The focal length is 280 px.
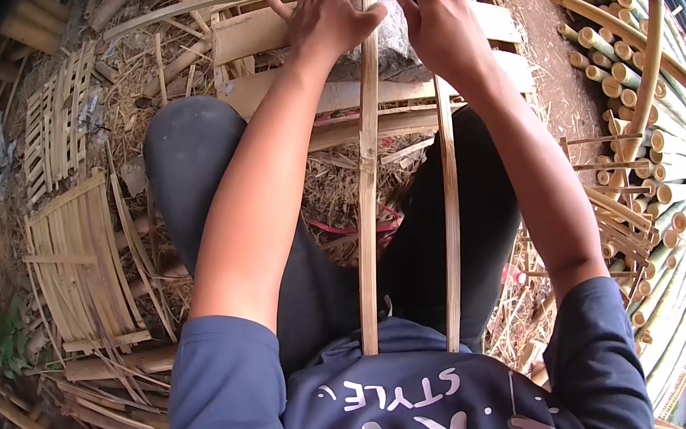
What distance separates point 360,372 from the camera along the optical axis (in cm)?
27.3

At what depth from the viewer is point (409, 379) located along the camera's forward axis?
0.847 ft

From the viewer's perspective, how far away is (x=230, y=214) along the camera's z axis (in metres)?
0.21

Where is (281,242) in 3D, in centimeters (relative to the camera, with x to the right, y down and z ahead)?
(-5.5, 2.4, 24.2)

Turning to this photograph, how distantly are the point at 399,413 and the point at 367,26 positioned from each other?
0.41m

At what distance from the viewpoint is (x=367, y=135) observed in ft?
0.95

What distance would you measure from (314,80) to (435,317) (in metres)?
0.35

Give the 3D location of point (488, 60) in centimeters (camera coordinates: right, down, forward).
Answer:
(13.0, -14.7, 20.0)

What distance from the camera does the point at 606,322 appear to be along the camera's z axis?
13.9 cm

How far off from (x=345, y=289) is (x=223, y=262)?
0.787 feet

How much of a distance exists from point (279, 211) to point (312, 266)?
0.14 m

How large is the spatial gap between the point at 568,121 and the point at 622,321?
120.3cm

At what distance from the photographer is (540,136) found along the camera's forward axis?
20.2cm

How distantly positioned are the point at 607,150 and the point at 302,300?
5.188 ft

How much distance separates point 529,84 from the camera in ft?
1.38

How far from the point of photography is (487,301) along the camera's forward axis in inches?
13.60

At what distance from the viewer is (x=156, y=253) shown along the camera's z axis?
2.029 feet

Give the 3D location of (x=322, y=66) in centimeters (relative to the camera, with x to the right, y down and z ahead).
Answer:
(-2.4, -14.9, 24.9)
